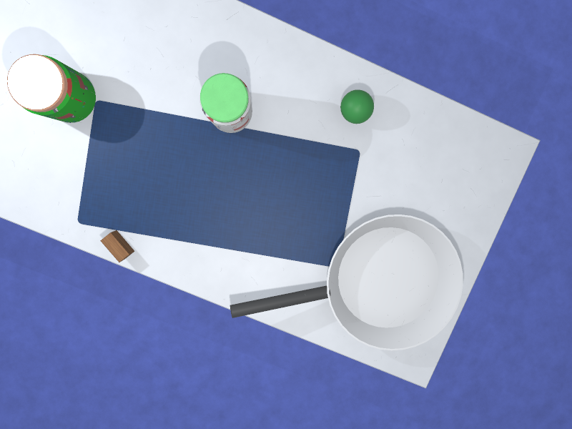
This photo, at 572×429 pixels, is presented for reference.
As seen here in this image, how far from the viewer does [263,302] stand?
754 millimetres

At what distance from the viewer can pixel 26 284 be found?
1720 millimetres

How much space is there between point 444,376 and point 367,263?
1275mm

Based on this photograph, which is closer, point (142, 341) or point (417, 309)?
point (417, 309)

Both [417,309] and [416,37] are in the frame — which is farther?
[416,37]

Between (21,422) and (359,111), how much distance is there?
5.996 ft

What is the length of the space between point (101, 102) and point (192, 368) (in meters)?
1.290

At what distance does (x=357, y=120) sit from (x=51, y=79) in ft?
1.542

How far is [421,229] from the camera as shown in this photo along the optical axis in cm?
79.9

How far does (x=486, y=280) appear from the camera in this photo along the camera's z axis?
71.57 inches

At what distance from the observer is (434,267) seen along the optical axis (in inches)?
32.52

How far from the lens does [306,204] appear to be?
31.72 inches

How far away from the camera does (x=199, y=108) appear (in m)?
0.783

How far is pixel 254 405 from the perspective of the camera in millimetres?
1809

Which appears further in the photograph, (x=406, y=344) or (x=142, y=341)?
(x=142, y=341)

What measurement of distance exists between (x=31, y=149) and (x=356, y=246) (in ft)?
1.937

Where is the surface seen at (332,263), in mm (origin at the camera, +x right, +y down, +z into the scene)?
(81, 84, 776)

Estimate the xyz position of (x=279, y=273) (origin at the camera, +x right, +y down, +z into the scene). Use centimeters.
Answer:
(-1.1, 10.7, 81.5)

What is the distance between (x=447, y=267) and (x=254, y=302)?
1.152ft

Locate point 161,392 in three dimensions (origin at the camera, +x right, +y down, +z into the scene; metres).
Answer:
(-0.490, 0.705, 1.784)

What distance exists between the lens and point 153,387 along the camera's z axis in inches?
70.11
